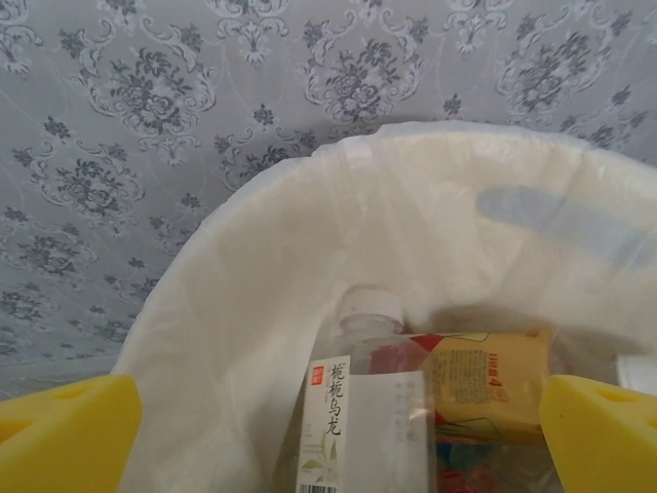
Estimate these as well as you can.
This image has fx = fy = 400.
<question>Tell me how to nudge the arm so it's aiming right at the white label located at <354, 421>.</question>
<answer>Move 9 millimeters right and 105 millimeters down to align with the white label located at <354, 421>.</answer>
<question>Straight-line distance, gripper fingertips to the yellow-labelled bottle located at <491, 378>?</question>
<answer>approx 166 millimeters</answer>
<question>How far is the white label located at <354, 421> from where the picture was taken?</question>
<answer>Somewhere near 215 millimeters.</answer>
